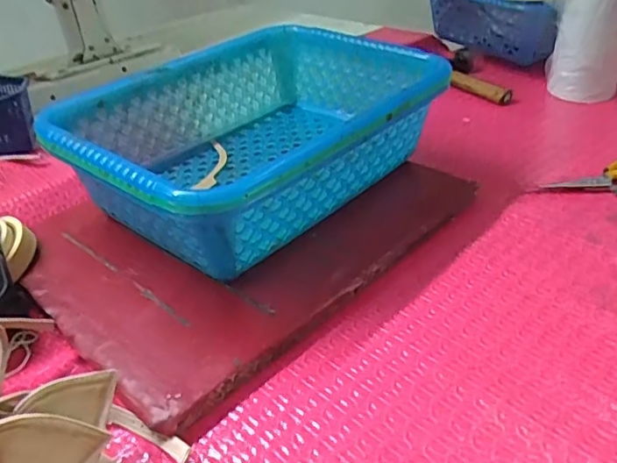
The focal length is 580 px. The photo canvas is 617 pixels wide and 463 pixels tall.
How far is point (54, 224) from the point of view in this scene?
0.593 meters

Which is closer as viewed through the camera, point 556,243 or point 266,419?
point 266,419

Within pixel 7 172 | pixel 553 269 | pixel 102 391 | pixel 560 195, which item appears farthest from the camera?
pixel 7 172

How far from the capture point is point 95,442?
354mm

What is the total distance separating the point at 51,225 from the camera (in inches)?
23.28

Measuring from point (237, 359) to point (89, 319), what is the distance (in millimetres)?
134

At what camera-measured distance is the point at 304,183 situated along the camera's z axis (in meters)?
0.492

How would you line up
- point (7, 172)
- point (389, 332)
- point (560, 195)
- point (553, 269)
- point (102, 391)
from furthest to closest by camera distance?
1. point (7, 172)
2. point (560, 195)
3. point (553, 269)
4. point (389, 332)
5. point (102, 391)

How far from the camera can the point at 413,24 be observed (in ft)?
5.361

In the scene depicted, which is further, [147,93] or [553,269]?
[147,93]

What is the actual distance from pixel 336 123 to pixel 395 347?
0.340 meters

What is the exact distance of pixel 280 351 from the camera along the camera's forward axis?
44.4 centimetres

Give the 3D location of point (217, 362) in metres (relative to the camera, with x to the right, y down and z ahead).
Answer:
(-0.066, 0.095, 0.421)

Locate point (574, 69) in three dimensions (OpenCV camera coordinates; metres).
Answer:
(0.361, -0.219, 0.784)

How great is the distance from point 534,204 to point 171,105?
1.341 feet

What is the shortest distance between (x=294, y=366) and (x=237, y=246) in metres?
0.106

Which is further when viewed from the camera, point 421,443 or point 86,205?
point 86,205

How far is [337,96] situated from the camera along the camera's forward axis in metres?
0.714

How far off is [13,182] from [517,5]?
69.3 cm

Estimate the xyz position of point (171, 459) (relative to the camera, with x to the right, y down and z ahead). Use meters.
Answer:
(-0.089, 0.147, 0.374)

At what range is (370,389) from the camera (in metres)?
0.414

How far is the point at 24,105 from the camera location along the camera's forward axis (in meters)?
0.708

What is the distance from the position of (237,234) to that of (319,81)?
1.137ft
